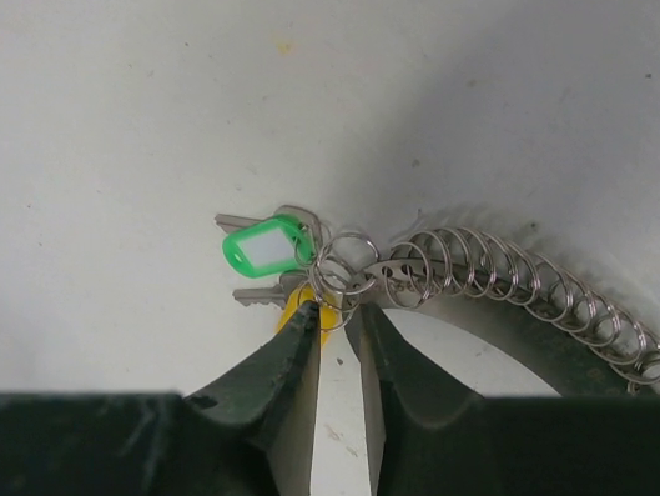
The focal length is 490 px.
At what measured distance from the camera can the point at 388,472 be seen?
7.2cm

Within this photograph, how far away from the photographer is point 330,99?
15.6cm

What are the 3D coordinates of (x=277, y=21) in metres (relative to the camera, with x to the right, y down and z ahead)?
(-0.016, -0.071, 0.153)

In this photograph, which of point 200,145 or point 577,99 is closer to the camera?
point 577,99

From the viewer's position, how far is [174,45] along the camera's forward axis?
0.585 ft

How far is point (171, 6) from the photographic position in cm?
17.1

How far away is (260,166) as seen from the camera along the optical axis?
0.603 feet

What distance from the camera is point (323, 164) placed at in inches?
6.65

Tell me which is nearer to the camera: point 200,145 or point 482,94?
point 482,94

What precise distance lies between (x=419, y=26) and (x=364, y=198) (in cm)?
5.7

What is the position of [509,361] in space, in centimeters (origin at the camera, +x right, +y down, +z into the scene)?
(6.3, 4.0, 16.8)

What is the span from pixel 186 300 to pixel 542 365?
0.17 m

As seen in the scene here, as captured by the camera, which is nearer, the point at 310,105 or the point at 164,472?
the point at 164,472

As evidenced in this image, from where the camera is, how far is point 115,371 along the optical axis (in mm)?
338

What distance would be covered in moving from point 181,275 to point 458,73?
0.548ft

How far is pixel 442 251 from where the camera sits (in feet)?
0.52

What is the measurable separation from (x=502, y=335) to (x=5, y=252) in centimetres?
33.4

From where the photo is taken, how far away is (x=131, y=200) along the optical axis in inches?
9.26

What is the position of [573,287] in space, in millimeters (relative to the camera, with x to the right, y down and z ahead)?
(74, 12, 144)

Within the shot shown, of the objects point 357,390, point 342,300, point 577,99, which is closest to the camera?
point 577,99

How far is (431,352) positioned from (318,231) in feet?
0.21

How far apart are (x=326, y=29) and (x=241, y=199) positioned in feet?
0.25

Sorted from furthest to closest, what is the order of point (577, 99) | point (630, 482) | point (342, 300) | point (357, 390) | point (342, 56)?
point (357, 390) → point (342, 300) → point (342, 56) → point (577, 99) → point (630, 482)
